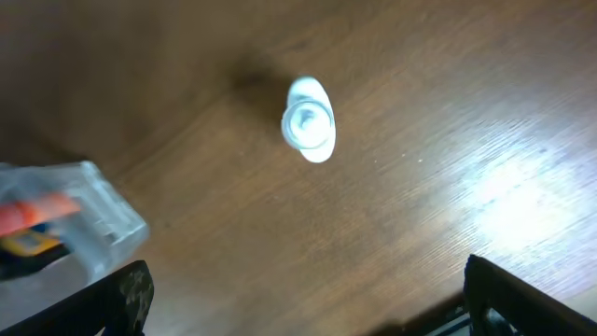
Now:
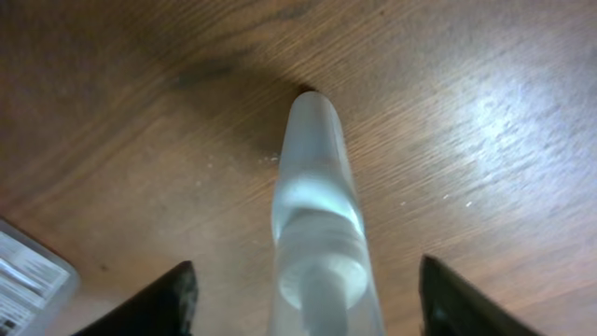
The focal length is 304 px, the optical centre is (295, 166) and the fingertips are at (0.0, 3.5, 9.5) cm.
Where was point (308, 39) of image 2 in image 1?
[307, 59]
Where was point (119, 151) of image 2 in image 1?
[196, 130]
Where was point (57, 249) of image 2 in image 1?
[139, 211]
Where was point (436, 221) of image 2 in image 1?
[400, 175]
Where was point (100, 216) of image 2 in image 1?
[174, 180]
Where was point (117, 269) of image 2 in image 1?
[176, 226]
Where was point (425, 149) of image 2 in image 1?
[383, 122]
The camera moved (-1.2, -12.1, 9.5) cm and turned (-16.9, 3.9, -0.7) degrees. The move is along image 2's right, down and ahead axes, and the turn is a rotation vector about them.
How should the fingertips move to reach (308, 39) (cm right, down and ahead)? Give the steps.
Match in image 1: (307, 59)
Lens distortion: small
With the camera's turn undone = (307, 59) rotated by (16.9, -3.9, 0.7) degrees = (289, -57)
Parallax in y = -57 - 39 = -96 px
Pixels from centre = -57 - 166 = -223 px
Depth = (focal length * move down - pixels from centre * move ahead) / parallax = (304 * (-12.1) - (-223) * 9.5) / (-96) = (-3678.4 - (-2118.5)) / (-96) = -1559.9 / (-96) = 16.2 cm
Right of the camera = (x - centre x) * depth / focal length = (308 - 295) * 16.2 / 304 = 0.7 cm
Down from the camera = (y - centre y) * depth / focal length = (39 - 166) * 16.2 / 304 = -6.8 cm
Offset = (right, down, depth) - fingertips = (0.7, -6.8, 16.2) - (0.0, 3.5, 9.5) = (0.7, -10.3, 6.7) cm
Would the fingertips close on that exact spot? no
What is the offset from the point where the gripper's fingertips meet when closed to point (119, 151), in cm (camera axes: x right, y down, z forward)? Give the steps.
Match in image 1: (196, 130)
Lens distortion: small
With the camera's turn undone = (196, 130) rotated by (16.9, -3.9, 0.7) degrees = (164, 29)
Parallax in y = 29 - 151 = -122 px
Pixels from centre = 29 - 166 = -137 px
Depth = (focal length * move down - pixels from centre * move ahead) / parallax = (304 * (-12.1) - (-137) * 9.5) / (-122) = (-3678.4 - (-1301.5)) / (-122) = -2376.9 / (-122) = 19.5 cm
Right of the camera = (x - centre x) * depth / focal length = (119 - 295) * 19.5 / 304 = -11.3 cm
Down from the camera = (y - centre y) * depth / focal length = (151 - 166) * 19.5 / 304 = -1.0 cm
Offset = (right, down, depth) - fingertips = (-11.3, -1.0, 19.5) - (0.0, 3.5, 9.5) = (-11.3, -4.5, 10.0) cm
Would the fingertips close on that exact spot? no
